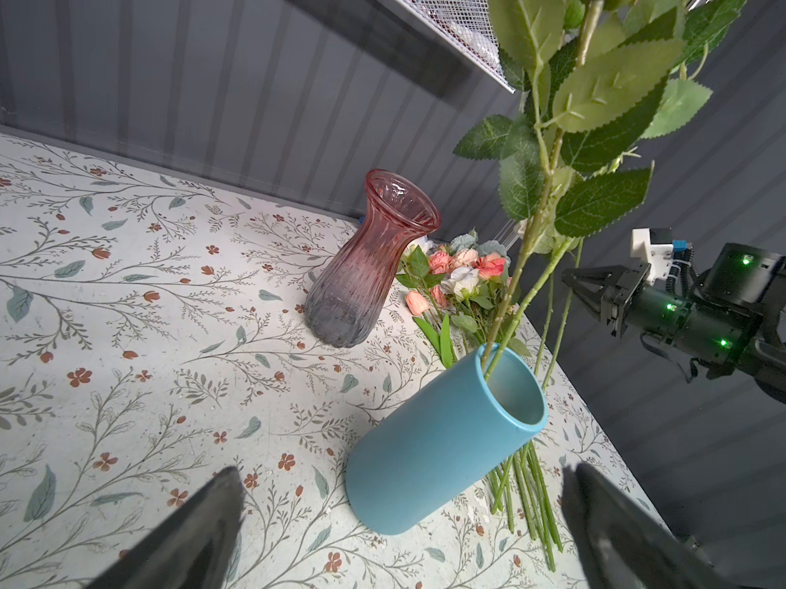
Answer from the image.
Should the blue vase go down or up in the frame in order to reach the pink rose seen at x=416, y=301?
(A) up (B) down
A
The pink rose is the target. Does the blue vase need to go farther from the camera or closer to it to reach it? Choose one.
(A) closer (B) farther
B
